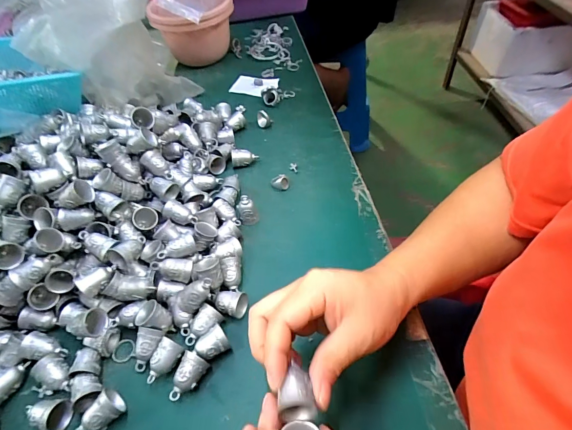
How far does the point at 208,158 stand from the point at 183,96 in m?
0.201

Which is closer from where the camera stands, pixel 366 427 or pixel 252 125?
pixel 366 427

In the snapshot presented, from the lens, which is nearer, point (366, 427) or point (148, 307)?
point (366, 427)

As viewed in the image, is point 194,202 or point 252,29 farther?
point 252,29

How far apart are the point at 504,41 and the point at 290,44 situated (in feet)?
3.757

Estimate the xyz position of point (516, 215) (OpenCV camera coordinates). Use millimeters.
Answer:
(186, 0, 281)

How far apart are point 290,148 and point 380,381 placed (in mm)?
315

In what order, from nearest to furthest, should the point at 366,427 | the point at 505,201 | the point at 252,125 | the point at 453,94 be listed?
1. the point at 366,427
2. the point at 505,201
3. the point at 252,125
4. the point at 453,94

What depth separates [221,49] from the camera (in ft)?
2.219

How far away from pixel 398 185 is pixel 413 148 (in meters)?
0.217

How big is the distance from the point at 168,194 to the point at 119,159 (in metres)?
0.062

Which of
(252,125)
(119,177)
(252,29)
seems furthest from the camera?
(252,29)

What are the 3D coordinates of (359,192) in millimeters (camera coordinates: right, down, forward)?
(91, -28, 429)

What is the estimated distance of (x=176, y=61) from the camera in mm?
661

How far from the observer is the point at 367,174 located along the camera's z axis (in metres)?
1.482

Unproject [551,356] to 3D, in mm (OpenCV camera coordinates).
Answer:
(145, 77, 189)

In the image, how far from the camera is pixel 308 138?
1.647 ft

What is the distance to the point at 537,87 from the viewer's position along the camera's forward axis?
4.083 ft

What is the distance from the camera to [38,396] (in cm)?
30.2

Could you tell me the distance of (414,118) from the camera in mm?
1573

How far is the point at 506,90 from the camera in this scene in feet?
4.192

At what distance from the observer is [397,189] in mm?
1414

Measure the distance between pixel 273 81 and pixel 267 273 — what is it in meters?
0.376
